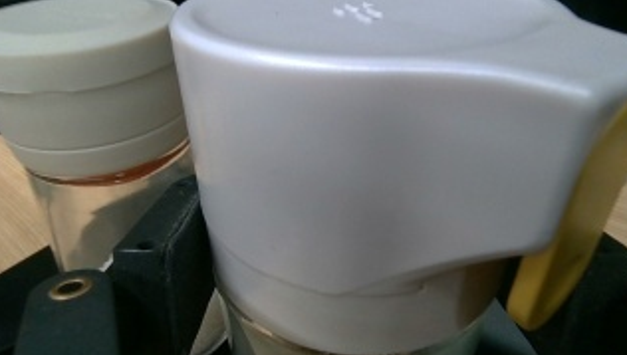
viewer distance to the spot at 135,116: 4in
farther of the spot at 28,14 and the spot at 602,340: the spot at 28,14
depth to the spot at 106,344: 2in
